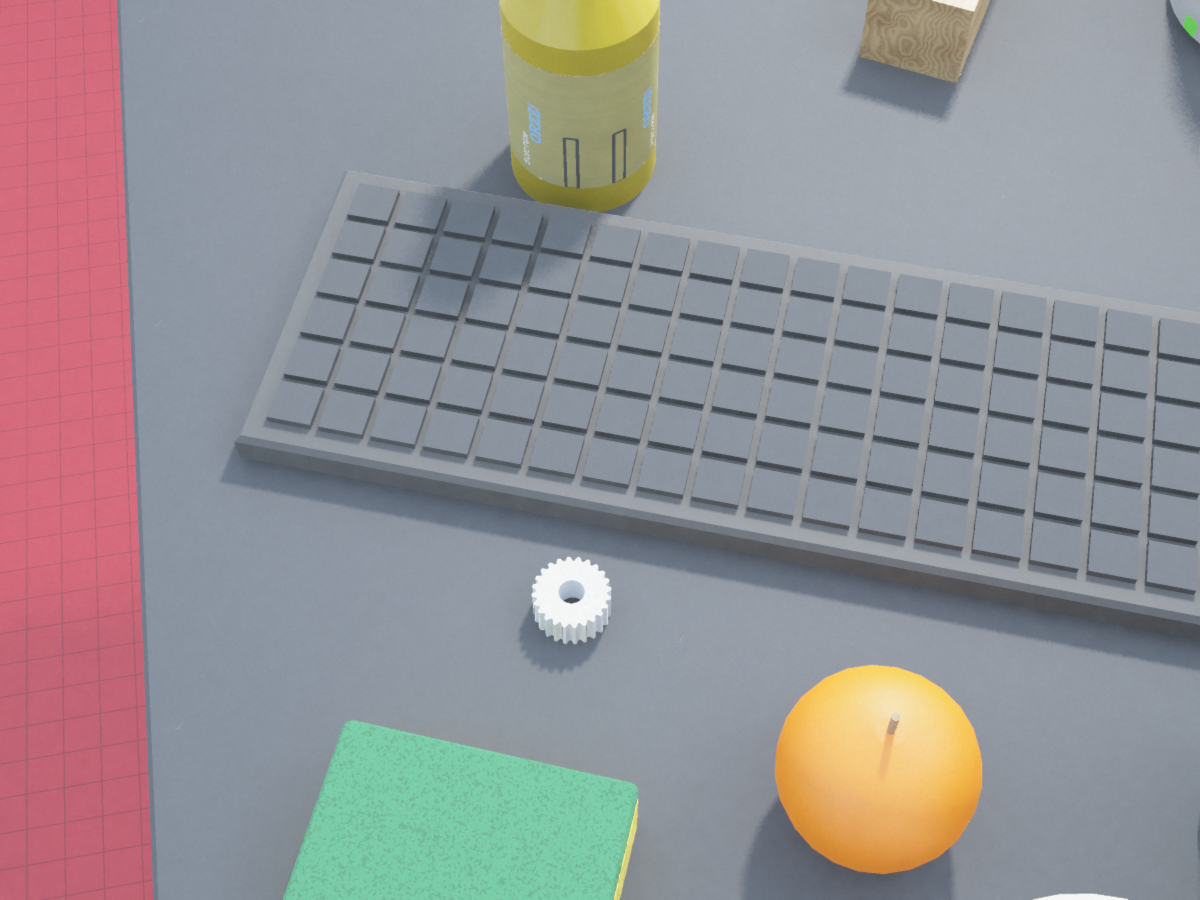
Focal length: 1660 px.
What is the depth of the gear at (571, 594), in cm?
54.6
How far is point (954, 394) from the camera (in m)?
0.58
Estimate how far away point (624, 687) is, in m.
0.54
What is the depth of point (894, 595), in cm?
56.0
